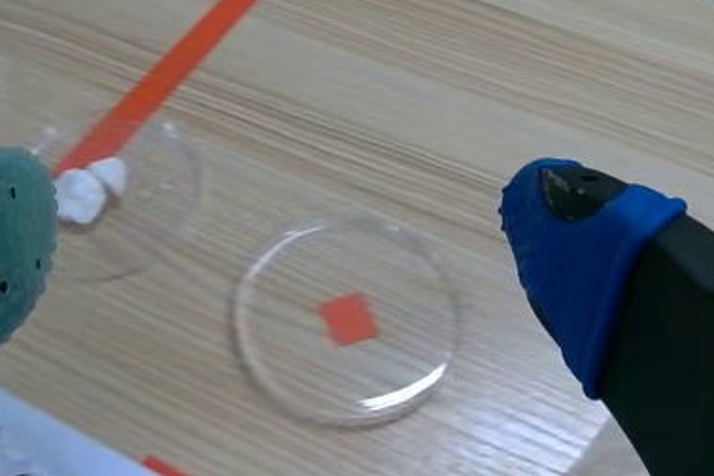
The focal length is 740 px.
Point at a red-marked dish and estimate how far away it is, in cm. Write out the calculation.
Position in the image: (348, 322)
Opposite edges: (233, 321), (458, 321)
Span in the image = 458 - 233 = 225 px
Actual span ≈ 9.3 cm
Depth = focal length * actual span / span in the image = 740 * 9.3 / 225 = 30.6 cm
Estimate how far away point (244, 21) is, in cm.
42.5
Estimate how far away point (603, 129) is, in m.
0.384
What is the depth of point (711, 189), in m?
0.361
